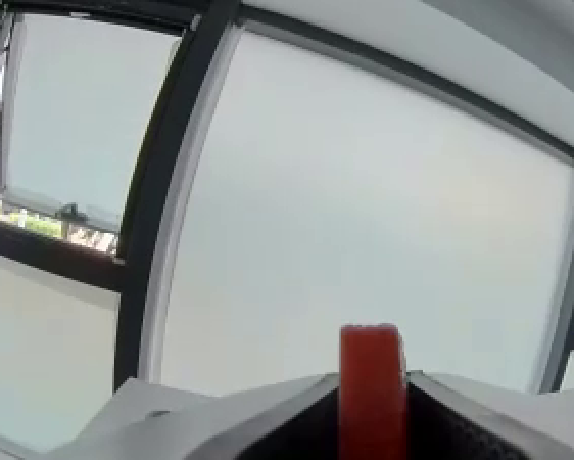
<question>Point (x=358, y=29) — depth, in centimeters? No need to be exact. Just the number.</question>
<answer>82</answer>
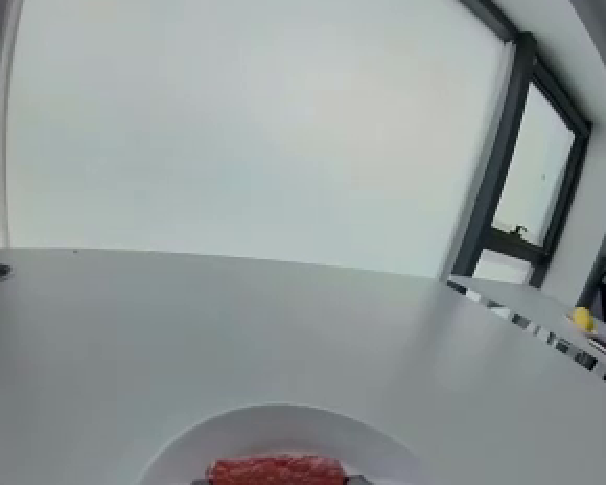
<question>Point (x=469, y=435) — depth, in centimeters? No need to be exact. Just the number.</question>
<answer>20</answer>
